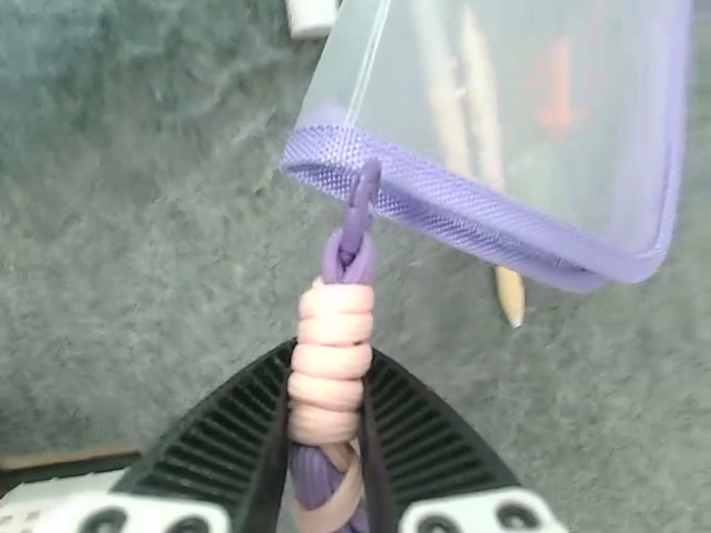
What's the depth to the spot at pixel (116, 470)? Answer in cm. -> about 22.5 cm
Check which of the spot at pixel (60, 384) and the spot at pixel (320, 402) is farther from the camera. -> the spot at pixel (60, 384)
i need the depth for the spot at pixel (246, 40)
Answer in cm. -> about 20.4 cm
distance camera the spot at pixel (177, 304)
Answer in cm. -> about 22.1 cm
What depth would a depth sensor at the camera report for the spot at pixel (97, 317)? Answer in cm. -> about 21.6 cm
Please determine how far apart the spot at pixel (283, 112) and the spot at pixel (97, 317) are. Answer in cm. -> about 11.9 cm
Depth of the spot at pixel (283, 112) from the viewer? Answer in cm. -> about 21.2 cm
